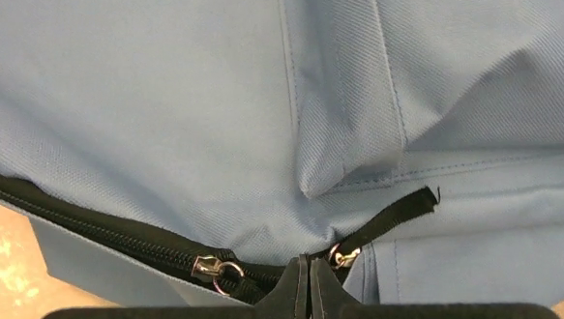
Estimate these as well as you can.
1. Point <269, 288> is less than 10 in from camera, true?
yes
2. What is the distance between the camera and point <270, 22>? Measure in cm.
20.8 cm
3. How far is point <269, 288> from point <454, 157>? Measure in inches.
3.5 in
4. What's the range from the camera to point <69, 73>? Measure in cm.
20.3 cm
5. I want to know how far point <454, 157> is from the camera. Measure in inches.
6.5 in
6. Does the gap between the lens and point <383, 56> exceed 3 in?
yes
